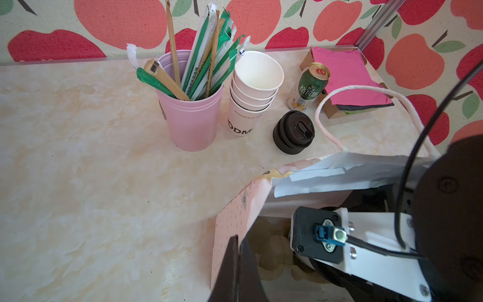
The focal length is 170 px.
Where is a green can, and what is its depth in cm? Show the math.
Location: (312, 82)
Endpoints: (297, 81), (319, 94)
Size in the image = √((319 − 297)² + (94 − 81)²) = 26 px
Actual size ≈ 6.0 cm
Distance from the camera = focal length × actual size ÷ size in the image = 170 × 6.0 ÷ 26 = 39.2 cm
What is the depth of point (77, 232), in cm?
28.1
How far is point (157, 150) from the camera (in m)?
0.364
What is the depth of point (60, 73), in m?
0.391
